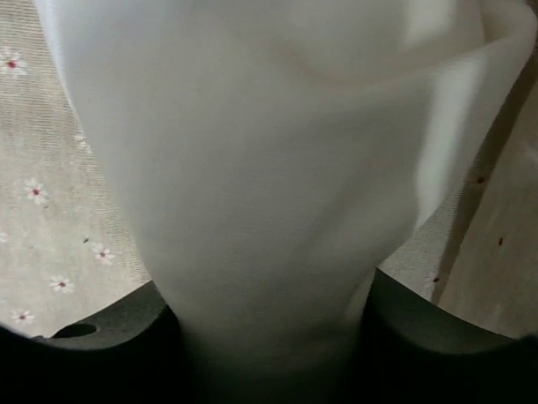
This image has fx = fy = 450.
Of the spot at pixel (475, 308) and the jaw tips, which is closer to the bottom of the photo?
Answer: The spot at pixel (475, 308) is nearer the bottom of the photo than the jaw tips.
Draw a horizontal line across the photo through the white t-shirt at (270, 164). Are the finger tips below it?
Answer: Yes.
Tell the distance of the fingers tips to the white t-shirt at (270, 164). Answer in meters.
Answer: The distance from the fingertips to the white t-shirt at (270, 164) is 0.079 m.
